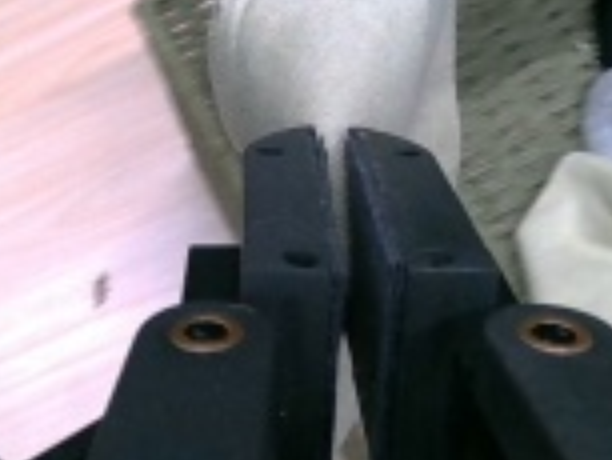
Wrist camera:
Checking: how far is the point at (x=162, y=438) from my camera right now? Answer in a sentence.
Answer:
Its depth is about 2.5 inches.
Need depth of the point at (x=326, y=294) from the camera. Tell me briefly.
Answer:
3.3 inches from the camera.
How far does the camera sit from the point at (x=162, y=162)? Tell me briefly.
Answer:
About 16.2 inches from the camera.
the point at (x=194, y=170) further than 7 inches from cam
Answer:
yep
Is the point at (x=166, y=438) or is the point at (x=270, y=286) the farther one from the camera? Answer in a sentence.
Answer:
The point at (x=270, y=286), it's more distant.
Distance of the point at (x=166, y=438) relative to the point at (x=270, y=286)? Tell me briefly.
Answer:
approx 0.9 inches
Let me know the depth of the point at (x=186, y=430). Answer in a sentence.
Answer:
Its depth is about 2.5 inches.
